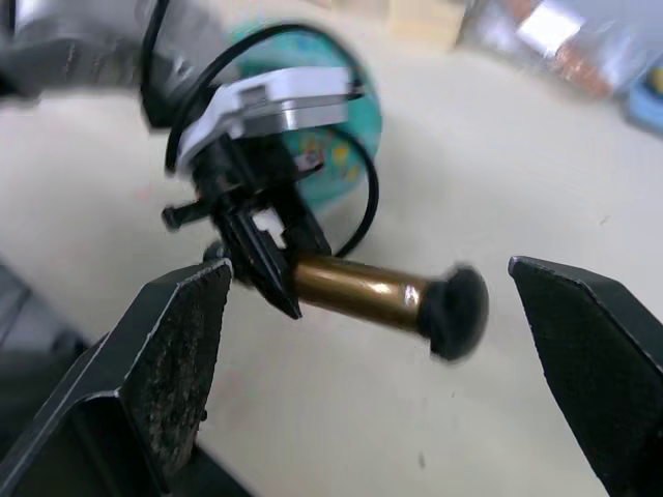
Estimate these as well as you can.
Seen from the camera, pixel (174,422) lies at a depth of 68 mm.
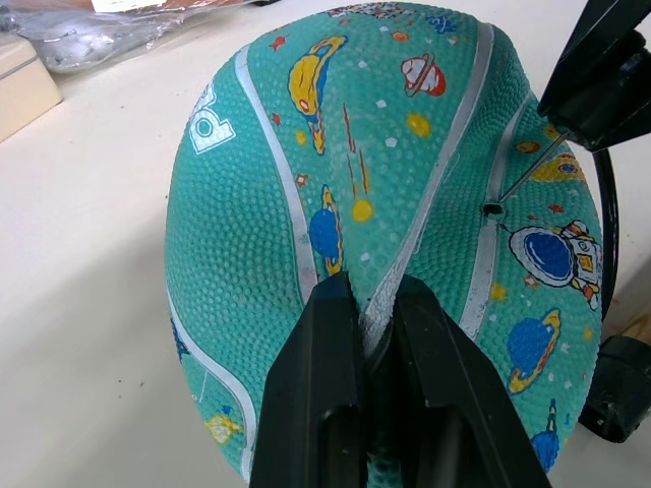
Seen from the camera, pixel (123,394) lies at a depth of 195 mm.
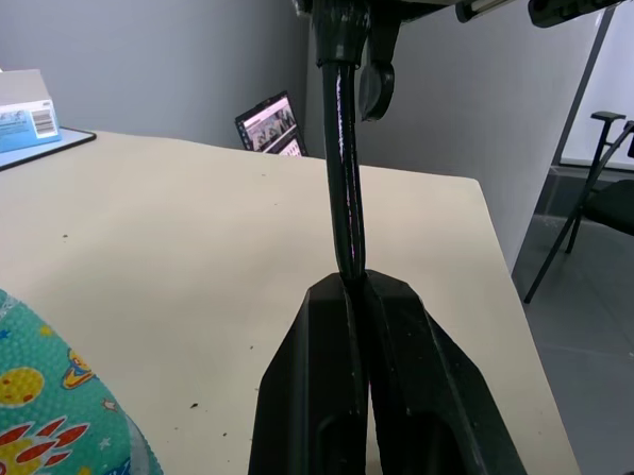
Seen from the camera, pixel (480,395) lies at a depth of 63 mm.
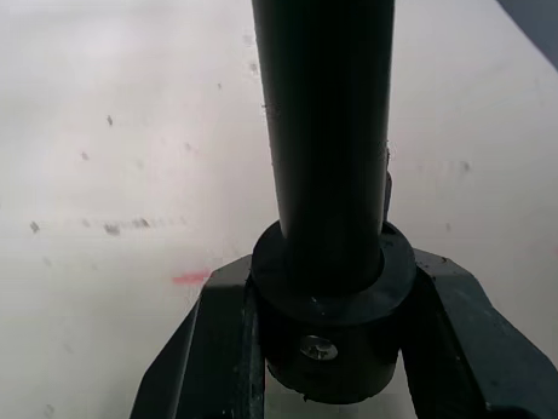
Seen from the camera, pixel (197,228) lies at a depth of 135 mm.
